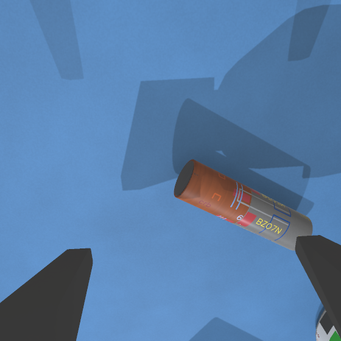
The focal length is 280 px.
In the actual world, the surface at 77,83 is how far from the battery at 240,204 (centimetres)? about 8.4 centimeters
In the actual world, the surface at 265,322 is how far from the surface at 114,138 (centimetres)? about 14.8 centimeters
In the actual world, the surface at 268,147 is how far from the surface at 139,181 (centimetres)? about 6.2 centimeters
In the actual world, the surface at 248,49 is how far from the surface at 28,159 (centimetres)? about 10.4 centimeters
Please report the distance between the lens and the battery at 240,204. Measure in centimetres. about 12.1 centimeters
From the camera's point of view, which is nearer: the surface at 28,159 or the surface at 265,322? the surface at 28,159
